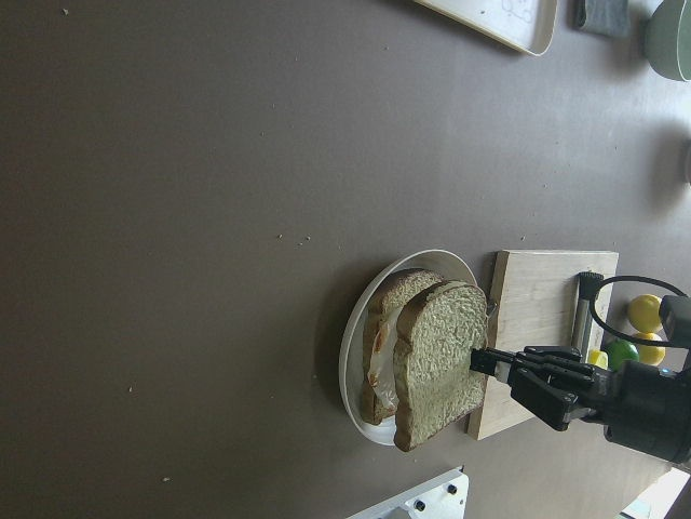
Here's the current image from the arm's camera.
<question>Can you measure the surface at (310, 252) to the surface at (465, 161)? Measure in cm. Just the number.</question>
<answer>21.6</answer>
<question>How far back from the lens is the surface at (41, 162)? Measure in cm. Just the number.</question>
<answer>28.1</answer>
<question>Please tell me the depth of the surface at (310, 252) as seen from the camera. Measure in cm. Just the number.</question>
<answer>41.7</answer>
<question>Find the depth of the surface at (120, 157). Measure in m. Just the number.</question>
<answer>0.308</answer>
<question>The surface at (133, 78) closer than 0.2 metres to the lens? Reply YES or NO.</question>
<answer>NO</answer>
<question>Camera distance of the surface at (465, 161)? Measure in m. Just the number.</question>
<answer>0.530</answer>
